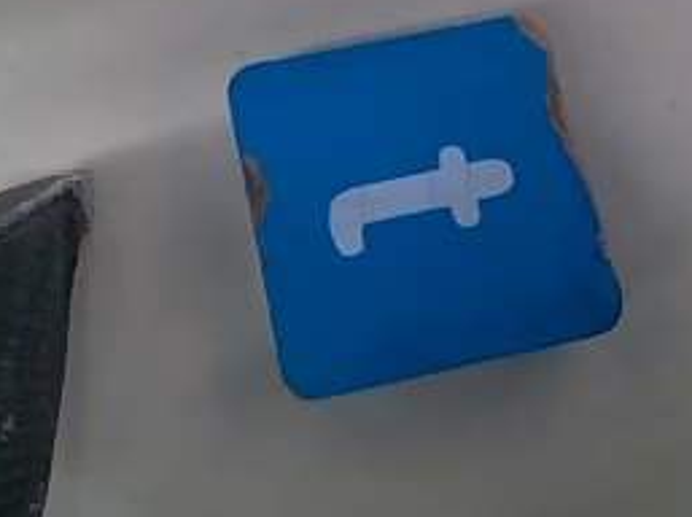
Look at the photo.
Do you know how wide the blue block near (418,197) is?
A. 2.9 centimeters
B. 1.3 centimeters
A
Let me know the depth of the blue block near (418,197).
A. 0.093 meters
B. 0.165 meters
A
